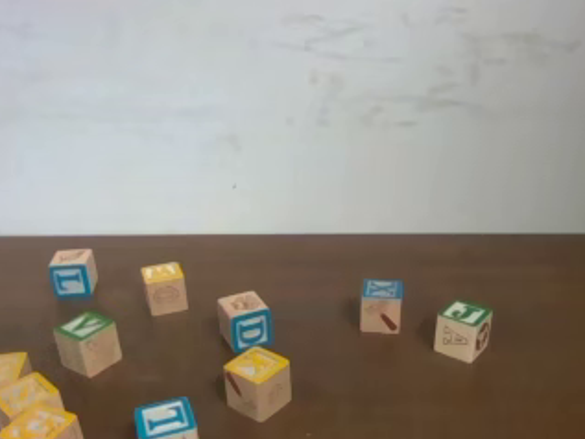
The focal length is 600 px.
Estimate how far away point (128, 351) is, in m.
0.439
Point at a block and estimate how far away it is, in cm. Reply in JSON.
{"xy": [168, 430], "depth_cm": 32.2}
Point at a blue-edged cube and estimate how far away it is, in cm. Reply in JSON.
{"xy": [72, 262], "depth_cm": 49.6}
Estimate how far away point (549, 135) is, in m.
0.580
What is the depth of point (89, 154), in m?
0.587
